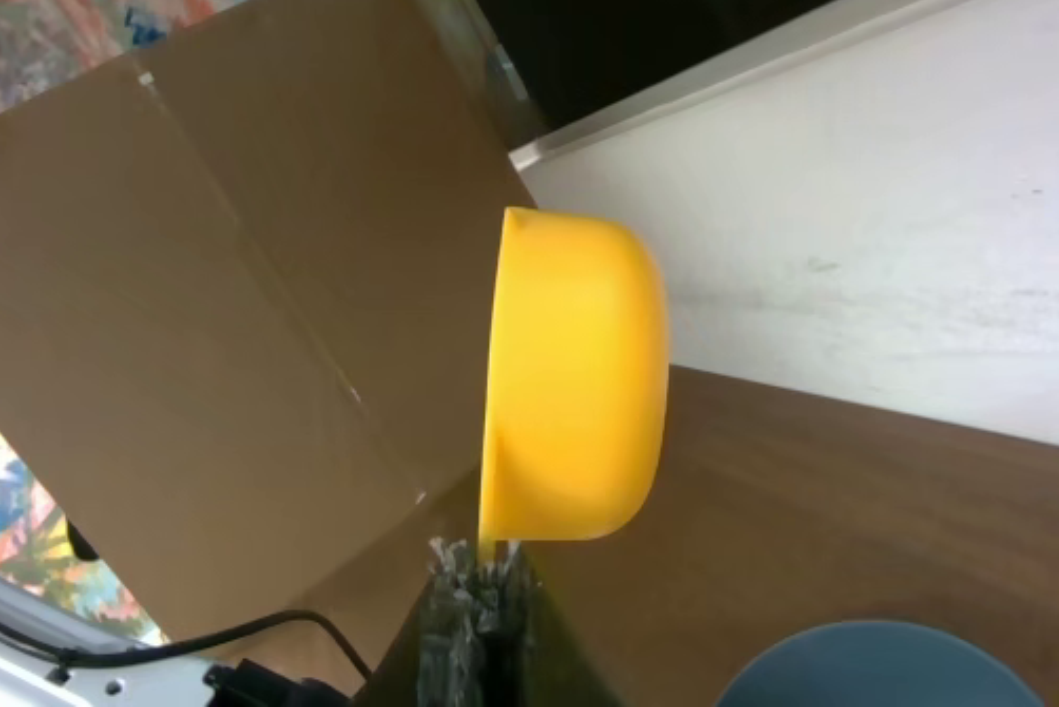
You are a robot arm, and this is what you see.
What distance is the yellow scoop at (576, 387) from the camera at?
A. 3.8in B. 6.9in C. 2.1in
A. 3.8in
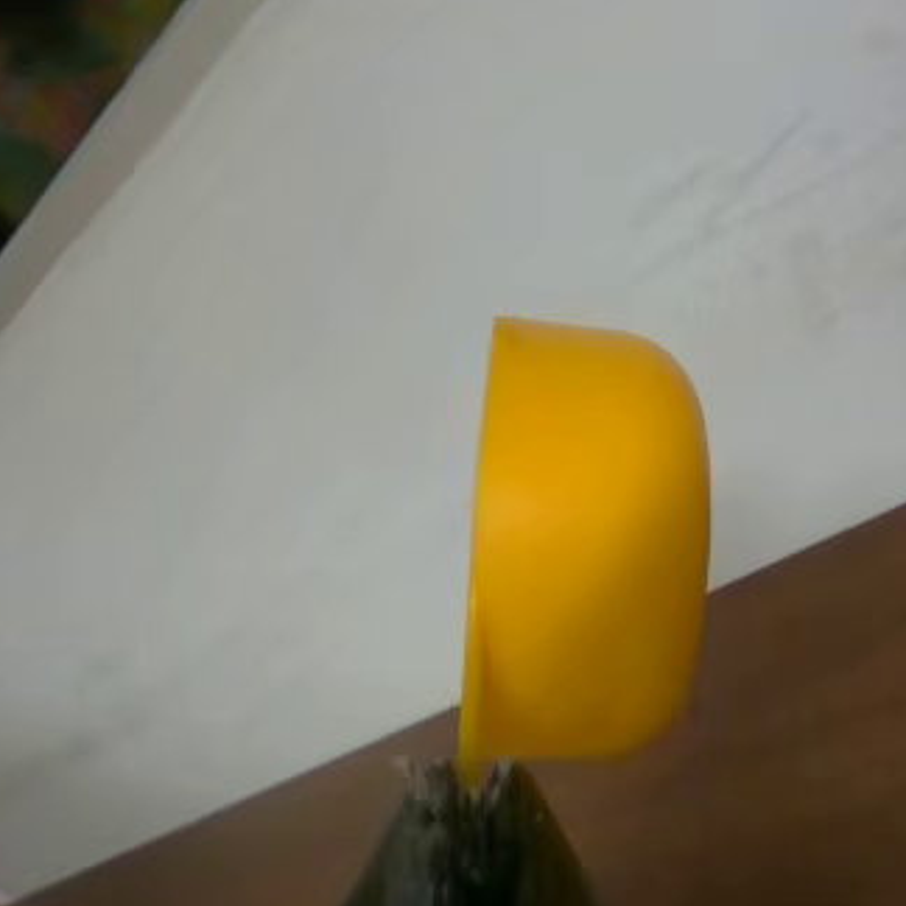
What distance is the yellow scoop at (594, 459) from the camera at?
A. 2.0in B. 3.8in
B. 3.8in
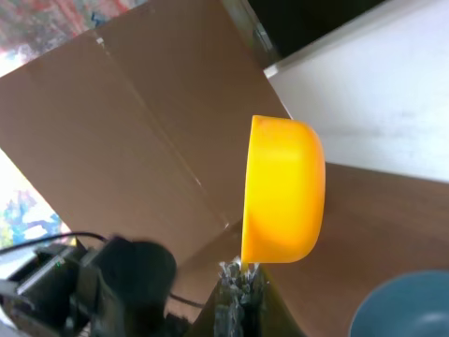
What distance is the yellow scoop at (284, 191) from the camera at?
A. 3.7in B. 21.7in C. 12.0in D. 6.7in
A. 3.7in
